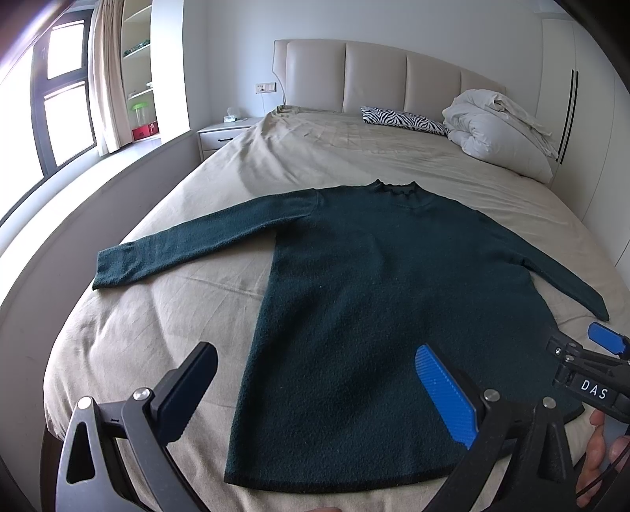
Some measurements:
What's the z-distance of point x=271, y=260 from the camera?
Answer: 333 mm
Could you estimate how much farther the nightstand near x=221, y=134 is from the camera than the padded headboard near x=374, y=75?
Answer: 345 mm
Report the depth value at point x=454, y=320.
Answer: 270 mm
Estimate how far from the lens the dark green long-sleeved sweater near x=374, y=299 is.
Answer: 290 mm
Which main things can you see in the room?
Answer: Bed, sweater, pillow, white duvet, nightstand, window, curtain, wardrobe
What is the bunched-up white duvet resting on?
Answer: The bed
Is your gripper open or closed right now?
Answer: Open
